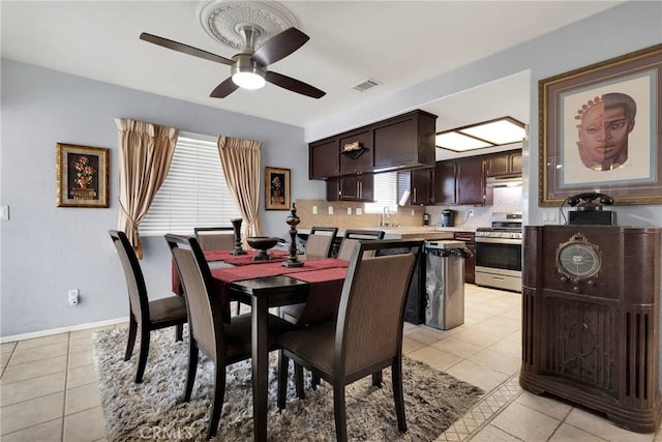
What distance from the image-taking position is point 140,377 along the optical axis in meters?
1.99

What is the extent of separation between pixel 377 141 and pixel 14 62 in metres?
3.49

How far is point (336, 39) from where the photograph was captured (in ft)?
7.59

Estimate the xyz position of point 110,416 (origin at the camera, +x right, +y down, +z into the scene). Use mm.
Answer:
(-1191, 1054, 1669)

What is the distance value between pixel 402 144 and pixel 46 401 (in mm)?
3453

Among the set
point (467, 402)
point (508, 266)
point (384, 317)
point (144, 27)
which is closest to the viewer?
point (384, 317)

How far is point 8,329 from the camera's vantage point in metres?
2.73

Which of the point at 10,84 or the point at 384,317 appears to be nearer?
the point at 384,317

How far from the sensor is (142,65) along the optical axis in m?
2.76

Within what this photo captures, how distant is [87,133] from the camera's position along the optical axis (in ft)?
9.98

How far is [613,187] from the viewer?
190 cm

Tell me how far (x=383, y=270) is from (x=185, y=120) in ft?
10.8

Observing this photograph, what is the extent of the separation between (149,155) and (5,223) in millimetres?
1297

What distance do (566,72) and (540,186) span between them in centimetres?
77

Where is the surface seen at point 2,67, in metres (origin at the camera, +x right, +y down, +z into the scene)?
(-2.84, -1.32, 2.68)

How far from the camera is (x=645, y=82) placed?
1794 mm

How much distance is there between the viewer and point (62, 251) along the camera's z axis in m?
2.96

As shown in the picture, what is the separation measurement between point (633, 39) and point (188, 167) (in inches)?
157

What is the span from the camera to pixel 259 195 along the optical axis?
13.6ft

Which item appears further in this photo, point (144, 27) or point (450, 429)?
point (144, 27)

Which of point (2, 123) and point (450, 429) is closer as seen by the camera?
point (450, 429)

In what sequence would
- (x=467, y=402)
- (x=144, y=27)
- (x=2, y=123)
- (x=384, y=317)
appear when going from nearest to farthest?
(x=384, y=317), (x=467, y=402), (x=144, y=27), (x=2, y=123)

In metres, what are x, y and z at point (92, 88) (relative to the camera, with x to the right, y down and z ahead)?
(-2.36, -1.31, 3.06)
